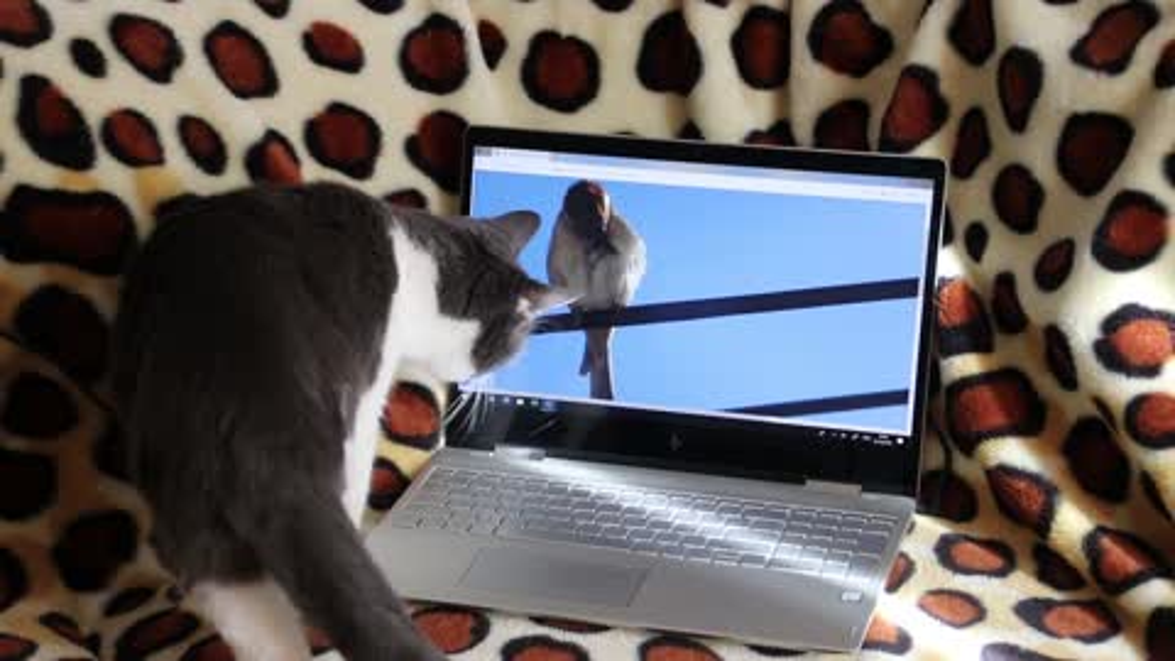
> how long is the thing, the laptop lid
0.35 m
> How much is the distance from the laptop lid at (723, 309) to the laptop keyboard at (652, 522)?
0.17 m
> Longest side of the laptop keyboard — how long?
0.34 m
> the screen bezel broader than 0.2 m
Yes
